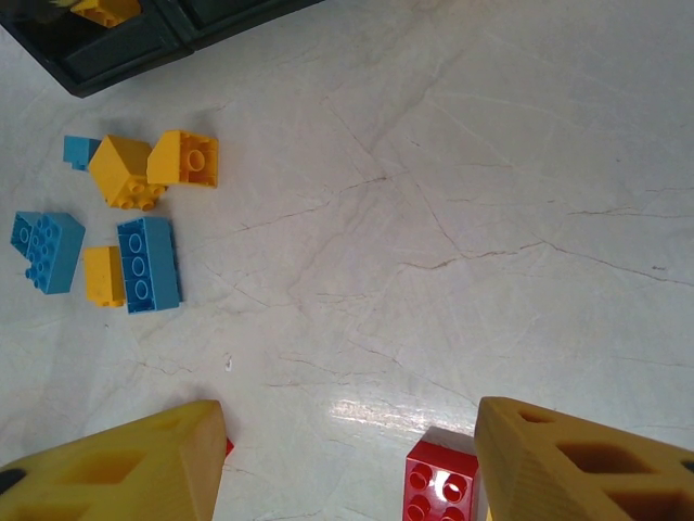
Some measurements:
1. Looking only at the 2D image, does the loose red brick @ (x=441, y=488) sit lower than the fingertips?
Yes.
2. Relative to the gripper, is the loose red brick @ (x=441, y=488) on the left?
no
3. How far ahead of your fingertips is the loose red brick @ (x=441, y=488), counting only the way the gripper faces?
6 cm ahead.
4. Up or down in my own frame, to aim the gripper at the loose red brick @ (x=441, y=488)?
Shift down.
